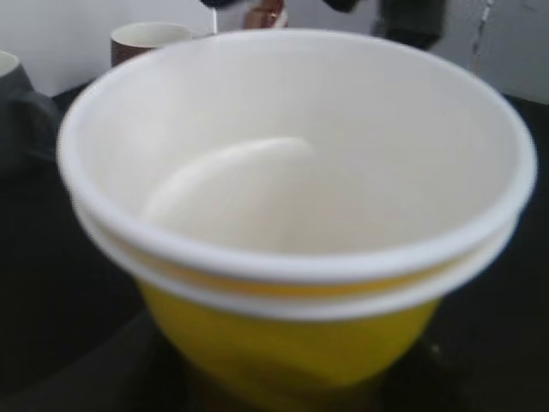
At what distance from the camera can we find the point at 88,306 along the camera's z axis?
0.768 ft

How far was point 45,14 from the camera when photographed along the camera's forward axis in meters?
0.420

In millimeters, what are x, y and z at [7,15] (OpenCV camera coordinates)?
(-247, -163, 392)

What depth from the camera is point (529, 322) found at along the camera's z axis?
0.861 feet

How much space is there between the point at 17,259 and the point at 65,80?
0.897 ft

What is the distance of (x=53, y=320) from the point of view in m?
0.227

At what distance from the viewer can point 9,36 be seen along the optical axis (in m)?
0.405

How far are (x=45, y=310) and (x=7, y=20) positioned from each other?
304 millimetres

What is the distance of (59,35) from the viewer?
1.453 ft

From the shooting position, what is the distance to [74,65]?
0.467 meters

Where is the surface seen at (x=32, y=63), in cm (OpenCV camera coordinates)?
(-24.8, -13.2, 43.5)

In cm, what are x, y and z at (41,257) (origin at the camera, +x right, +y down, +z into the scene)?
(-14.2, 4.0, 26.0)

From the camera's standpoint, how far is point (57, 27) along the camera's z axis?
1.432ft

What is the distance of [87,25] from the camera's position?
461mm
